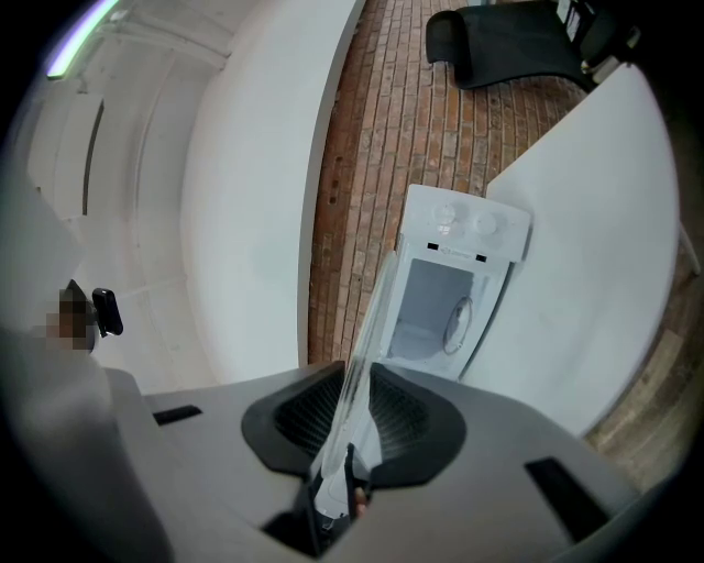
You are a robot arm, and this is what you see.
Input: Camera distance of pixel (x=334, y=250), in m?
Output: 0.776 m.
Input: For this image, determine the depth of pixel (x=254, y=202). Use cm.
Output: 69.4 cm.
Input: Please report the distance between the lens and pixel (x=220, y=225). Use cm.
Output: 82.5 cm.
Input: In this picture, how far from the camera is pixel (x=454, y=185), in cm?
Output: 53.5 cm.
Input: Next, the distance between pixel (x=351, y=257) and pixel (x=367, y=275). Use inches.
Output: 4.3 in.
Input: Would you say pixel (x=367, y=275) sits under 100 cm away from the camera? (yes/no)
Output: Yes.
